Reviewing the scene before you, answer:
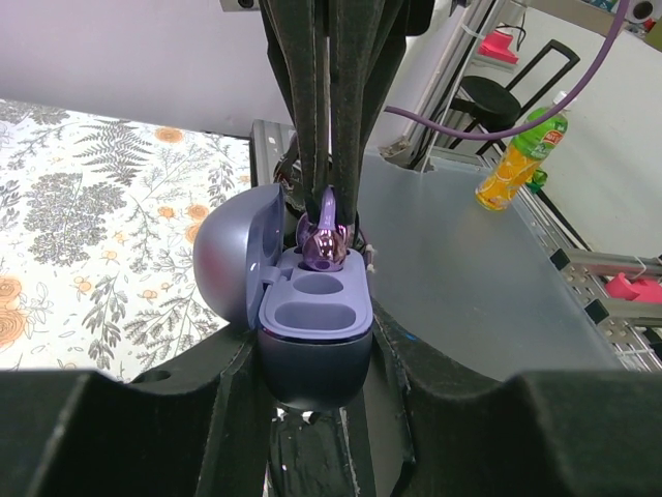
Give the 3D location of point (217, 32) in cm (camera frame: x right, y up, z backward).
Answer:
(-15.5, 32.3, -59.2)

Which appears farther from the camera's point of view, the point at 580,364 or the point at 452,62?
the point at 452,62

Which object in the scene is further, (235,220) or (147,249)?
(147,249)

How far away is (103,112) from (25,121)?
120mm

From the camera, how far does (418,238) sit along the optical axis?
24.69 inches

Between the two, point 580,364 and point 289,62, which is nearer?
point 289,62

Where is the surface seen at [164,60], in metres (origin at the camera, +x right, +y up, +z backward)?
(-0.238, 0.289, -0.606)

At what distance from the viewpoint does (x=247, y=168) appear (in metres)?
0.620

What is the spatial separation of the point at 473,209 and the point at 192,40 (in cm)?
53.8

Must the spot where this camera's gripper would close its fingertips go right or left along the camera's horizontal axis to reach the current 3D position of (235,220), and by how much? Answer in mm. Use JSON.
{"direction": "left", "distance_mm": 20}

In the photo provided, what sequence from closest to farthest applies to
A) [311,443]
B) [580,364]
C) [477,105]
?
[311,443], [580,364], [477,105]

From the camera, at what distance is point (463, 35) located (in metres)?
0.628

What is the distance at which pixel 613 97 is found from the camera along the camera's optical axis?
2.116 metres

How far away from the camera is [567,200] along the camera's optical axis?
2.335 metres

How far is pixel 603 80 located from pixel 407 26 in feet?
8.677

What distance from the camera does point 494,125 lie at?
5.489 feet

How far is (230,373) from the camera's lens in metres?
0.076

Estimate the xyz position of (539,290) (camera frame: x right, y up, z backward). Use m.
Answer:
(0.337, -0.059, -0.628)

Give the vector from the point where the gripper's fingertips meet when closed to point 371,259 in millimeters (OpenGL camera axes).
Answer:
(68, 8, -408)

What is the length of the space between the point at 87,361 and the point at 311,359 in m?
0.349

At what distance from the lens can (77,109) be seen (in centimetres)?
63.2

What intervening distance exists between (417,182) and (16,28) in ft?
2.114

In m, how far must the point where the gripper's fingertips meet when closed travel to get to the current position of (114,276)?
0.350

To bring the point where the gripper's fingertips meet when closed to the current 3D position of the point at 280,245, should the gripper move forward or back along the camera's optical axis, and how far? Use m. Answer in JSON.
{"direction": "back", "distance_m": 0.025}

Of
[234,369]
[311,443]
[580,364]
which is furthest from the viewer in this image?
[580,364]

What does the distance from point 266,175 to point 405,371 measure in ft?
1.843

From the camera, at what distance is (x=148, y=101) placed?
646 mm
